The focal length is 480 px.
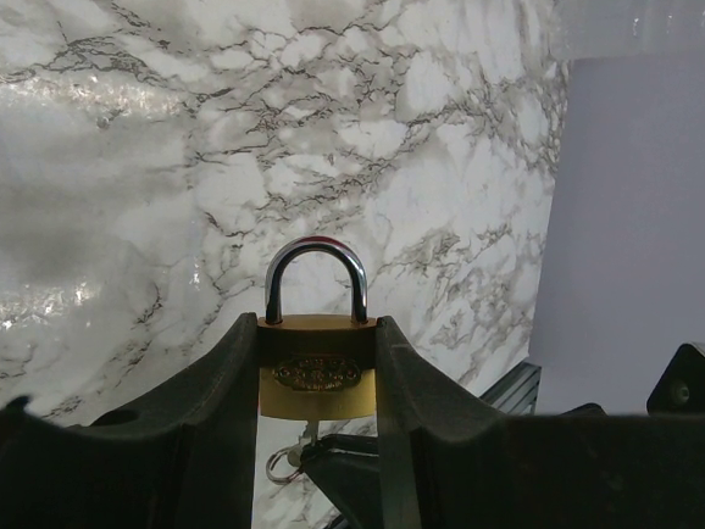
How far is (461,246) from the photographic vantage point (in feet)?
1.518

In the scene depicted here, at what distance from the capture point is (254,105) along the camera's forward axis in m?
0.234

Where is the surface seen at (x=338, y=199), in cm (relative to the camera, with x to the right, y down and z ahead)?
(-0.9, -4.1, 30.1)

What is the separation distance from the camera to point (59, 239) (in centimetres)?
17.3

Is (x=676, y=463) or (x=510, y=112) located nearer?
(x=676, y=463)

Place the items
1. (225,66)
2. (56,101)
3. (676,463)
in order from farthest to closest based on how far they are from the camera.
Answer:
(225,66)
(56,101)
(676,463)

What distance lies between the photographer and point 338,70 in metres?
0.278

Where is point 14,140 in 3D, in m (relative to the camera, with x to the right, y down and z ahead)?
(-0.114, -0.042, 0.157)

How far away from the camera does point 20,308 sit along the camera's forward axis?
0.167 m

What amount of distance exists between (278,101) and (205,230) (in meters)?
0.078

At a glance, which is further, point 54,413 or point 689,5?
point 689,5

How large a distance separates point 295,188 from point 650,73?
0.589 metres

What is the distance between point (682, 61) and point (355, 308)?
67.5 centimetres

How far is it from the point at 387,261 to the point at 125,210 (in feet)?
0.681

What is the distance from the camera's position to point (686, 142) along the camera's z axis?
2.012ft

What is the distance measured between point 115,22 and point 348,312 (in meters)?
0.218

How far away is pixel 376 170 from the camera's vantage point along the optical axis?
1.071ft

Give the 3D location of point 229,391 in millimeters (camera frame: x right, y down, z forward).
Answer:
(-24, 25, 91)

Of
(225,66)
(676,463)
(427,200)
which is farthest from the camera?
(427,200)

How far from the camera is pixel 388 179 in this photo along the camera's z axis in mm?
341

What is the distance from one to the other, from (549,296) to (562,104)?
0.281 metres

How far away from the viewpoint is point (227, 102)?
0.221 meters

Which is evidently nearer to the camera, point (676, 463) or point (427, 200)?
point (676, 463)
